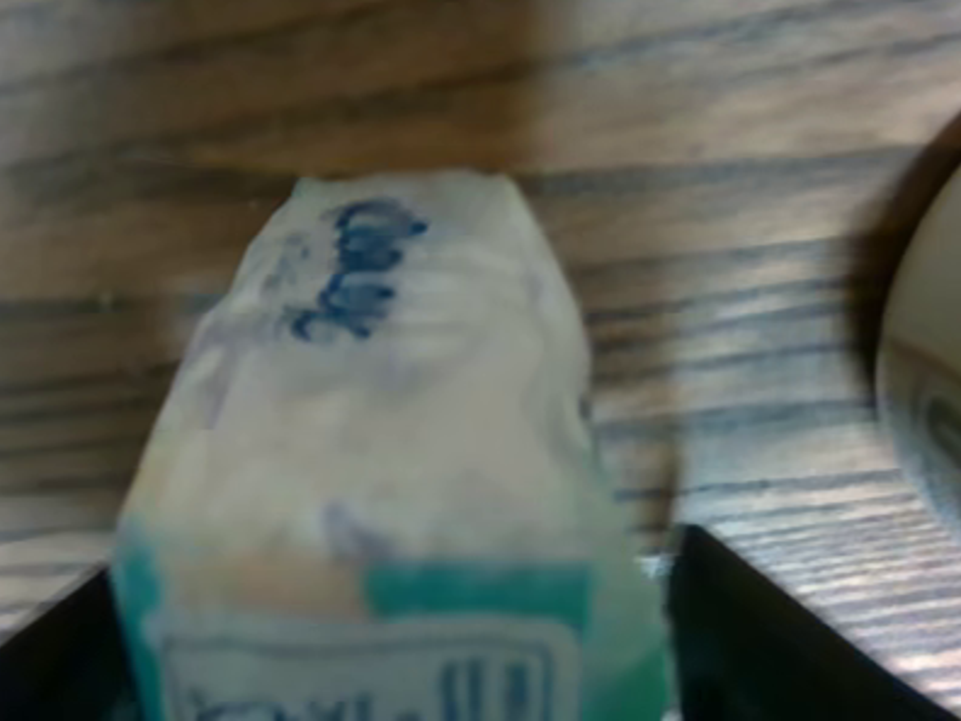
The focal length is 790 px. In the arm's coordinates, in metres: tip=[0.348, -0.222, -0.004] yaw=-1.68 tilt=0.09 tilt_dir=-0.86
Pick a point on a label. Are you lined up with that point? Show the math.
Label: at (467, 668)
Spot straight below the gripper: (419, 544)
Offset right in the picture ≈ 0.002 m
Offset up in the picture ≈ 0.021 m (as if seen from straight overhead; perspective puts the point's pixel below the landing spot)
Picture right, in the arm's axes = (cos(yaw), sin(yaw)) = (cos(-1.68), sin(-1.68)) = (-0.109, -0.994)
Picture up, in the arm's axes = (-sin(yaw), cos(yaw)) = (0.994, -0.109)
Move = offset right × picture right + offset up × picture up = 0.002 × (-0.109, -0.994) + 0.021 × (0.994, -0.109) = (0.021, -0.004) m
Target = tip + move = (0.348, -0.222) + (0.021, -0.004) = (0.369, -0.226) m
Length of the move = √(0.021² + (-0.004)²) = 0.021 m
Lined up (within 0.02 m)? 0.021 ≥ 0.02, so no
